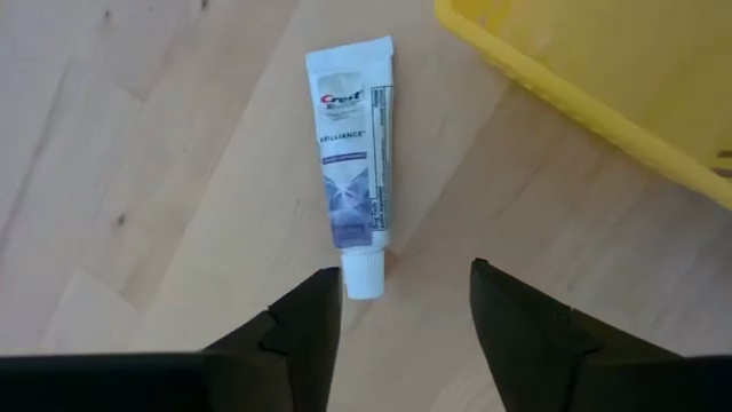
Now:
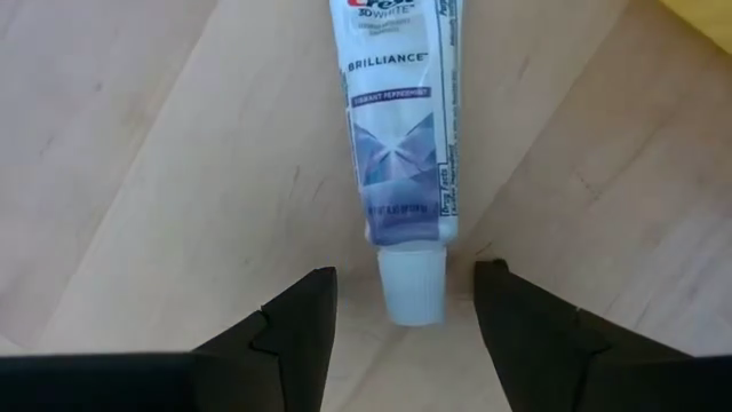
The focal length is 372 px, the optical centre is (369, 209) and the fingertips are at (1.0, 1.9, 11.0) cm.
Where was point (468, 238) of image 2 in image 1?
[408, 243]
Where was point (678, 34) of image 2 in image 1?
[542, 109]
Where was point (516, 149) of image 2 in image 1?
[437, 184]
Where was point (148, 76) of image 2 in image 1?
[211, 143]
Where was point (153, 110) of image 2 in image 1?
[214, 163]
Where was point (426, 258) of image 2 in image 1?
[369, 257]
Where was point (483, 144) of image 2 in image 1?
[415, 182]
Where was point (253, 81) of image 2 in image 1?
[272, 146]
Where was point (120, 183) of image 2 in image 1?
[195, 209]
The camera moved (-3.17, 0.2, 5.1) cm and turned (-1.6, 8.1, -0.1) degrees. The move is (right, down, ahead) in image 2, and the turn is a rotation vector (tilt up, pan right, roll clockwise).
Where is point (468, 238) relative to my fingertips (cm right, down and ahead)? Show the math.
Match in image 1: (408, 243)
Lens distortion: small
Corrected for the turn = (408, 243) rotated by (1.6, -8.1, 0.1) degrees = (355, 232)
Parallax in x = 355 - 468 = -113 px
Pixels from centre = 355 - 369 = -14 px
Depth = (focal length * move right - pixels from centre * move ahead) / parallax = (372 * (-3.17) - (-14) * 5.1) / (-113) = (-1179.24 - (-71.4)) / (-113) = -1107.84 / (-113) = 9.8 cm
Right of the camera = (x - centre x) * depth / focal length = (468 - 369) * 9.8 / 372 = 2.6 cm
Down from the camera = (y - centre y) * depth / focal length = (238 - 209) * 9.8 / 372 = 0.8 cm
From the fingertips = (right, down, depth) - fingertips = (2.6, 0.8, 9.8) - (1.0, 1.9, 11.0) = (1.6, -1.1, -1.2) cm
If I closed now, would that point be between the fingertips? maybe
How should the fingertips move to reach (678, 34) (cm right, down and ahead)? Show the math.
Match in image 1: (542, 109)
Lens distortion: small
Corrected for the turn = (542, 109) rotated by (1.6, -8.1, 0.1) degrees = (483, 104)
Parallax in x = 483 - 678 = -195 px
Pixels from centre = 483 - 369 = 114 px
Depth = (focal length * move right - pixels from centre * move ahead) / parallax = (372 * (-3.17) - 114 * 5.1) / (-195) = (-1179.24 - 581.4) / (-195) = -1760.64 / (-195) = 9.0 cm
Right of the camera = (x - centre x) * depth / focal length = (678 - 369) * 9.0 / 372 = 7.5 cm
Down from the camera = (y - centre y) * depth / focal length = (34 - 209) * 9.0 / 372 = -4.2 cm
From the fingertips = (right, down, depth) - fingertips = (7.5, -4.2, 9.0) - (1.0, 1.9, 11.0) = (6.5, -6.1, -2.0) cm
If I closed now, would that point be between the fingertips? no
